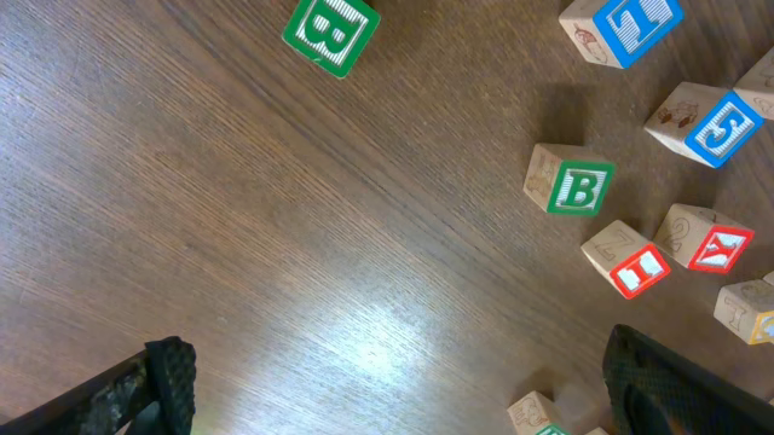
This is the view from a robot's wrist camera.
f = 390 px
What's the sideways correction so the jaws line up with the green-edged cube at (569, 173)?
92 millimetres to the right.
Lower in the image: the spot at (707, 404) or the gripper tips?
The spot at (707, 404).
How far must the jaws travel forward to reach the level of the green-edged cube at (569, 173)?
116 millimetres.
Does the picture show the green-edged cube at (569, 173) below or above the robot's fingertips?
Above.
